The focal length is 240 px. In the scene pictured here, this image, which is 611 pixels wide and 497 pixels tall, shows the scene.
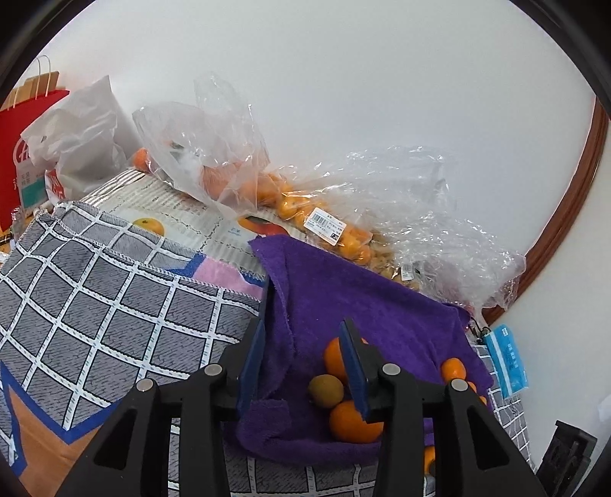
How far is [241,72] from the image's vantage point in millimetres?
281

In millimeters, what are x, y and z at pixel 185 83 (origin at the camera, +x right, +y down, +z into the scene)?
(-208, -325, 285)

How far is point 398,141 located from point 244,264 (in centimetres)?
33.6

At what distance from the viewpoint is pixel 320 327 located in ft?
0.74

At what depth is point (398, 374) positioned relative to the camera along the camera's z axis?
72mm

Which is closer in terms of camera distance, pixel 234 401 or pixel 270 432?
pixel 234 401

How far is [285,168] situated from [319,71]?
18.3 cm

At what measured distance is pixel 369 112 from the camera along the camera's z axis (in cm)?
32.2

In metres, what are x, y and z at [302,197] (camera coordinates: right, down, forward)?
(0.002, -0.105, 0.349)

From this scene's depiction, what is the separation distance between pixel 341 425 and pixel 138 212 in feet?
0.93

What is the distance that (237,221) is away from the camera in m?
0.29

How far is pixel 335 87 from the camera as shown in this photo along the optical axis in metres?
0.30

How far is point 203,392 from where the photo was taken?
0.206ft

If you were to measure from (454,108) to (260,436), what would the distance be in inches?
20.78

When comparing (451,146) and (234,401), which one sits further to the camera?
(451,146)

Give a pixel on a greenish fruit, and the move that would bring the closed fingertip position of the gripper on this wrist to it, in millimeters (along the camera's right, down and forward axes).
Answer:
[325, 391], offset (18, 57, 23)

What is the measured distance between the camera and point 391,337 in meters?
0.27

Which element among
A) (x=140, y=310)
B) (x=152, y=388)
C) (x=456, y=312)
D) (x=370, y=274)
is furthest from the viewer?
(x=456, y=312)
